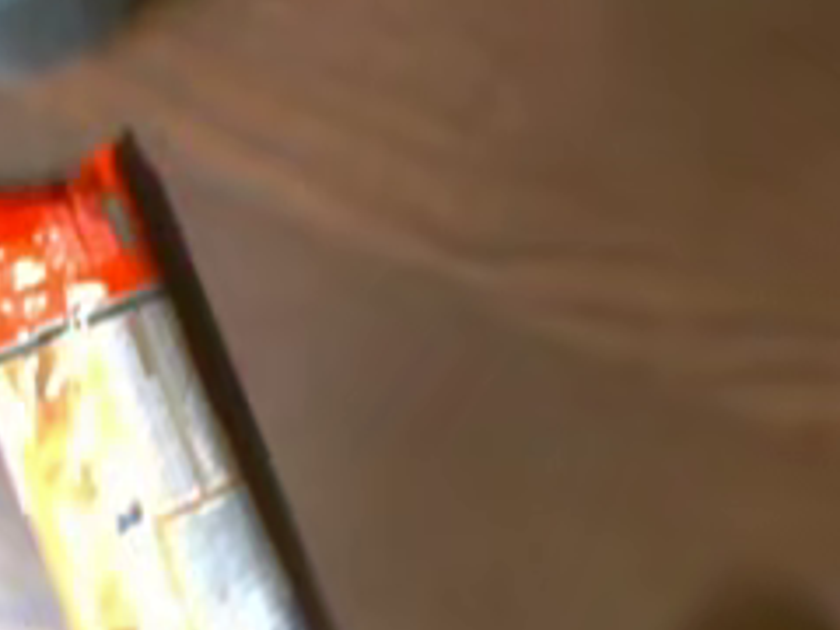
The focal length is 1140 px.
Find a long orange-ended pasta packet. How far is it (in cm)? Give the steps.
Pixel: (131, 509)
Opposite edges: (45, 555), (239, 476)
Size in pixels = √((239 − 45)² + (555 − 476)²) = 209 px
Actual size ≈ 8.0 cm
Distance = focal length × actual size ÷ size in pixels = 1140 × 8.0 ÷ 209 = 43.6 cm
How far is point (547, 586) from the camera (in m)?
0.465
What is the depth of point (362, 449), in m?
0.469
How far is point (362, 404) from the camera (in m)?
0.472
